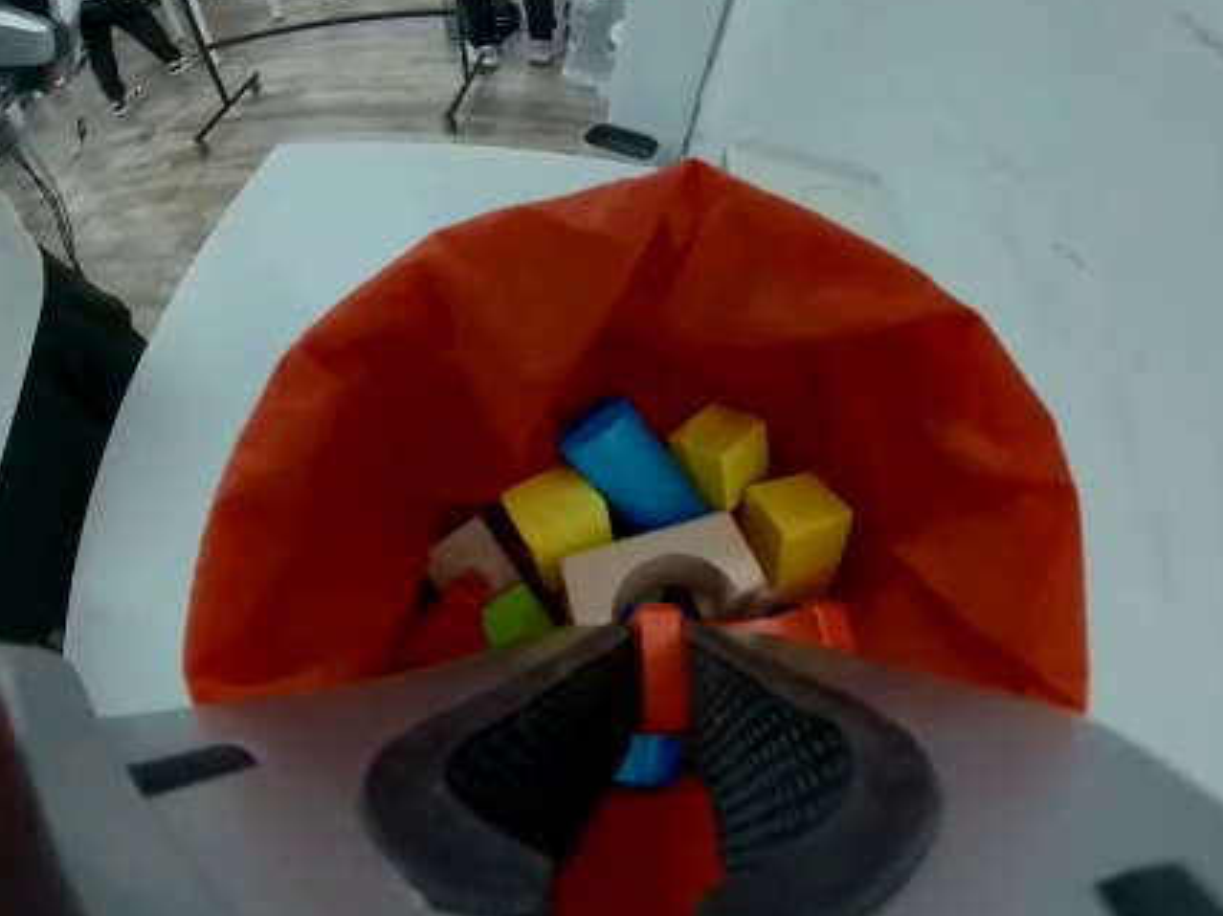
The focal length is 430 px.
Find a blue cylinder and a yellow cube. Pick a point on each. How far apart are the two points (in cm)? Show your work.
Blue cylinder: pixel (635, 458), depth ≈ 14.9 cm
Yellow cube: pixel (793, 532), depth ≈ 14.5 cm
Difference in the image plane ≈ 6.1 cm
Depth difference = 14.9 − 14.5 = 0.4 cm
Total distance = √(difference in the image plane² + depth difference²) = √(6.1² + 0.4²) = 6.1 cm
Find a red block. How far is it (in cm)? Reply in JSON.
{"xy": [661, 679], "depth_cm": 10.3}
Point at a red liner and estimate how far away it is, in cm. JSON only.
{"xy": [948, 403], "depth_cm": 9.4}
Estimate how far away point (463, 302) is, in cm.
9.2
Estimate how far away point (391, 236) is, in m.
0.290
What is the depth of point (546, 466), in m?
0.156
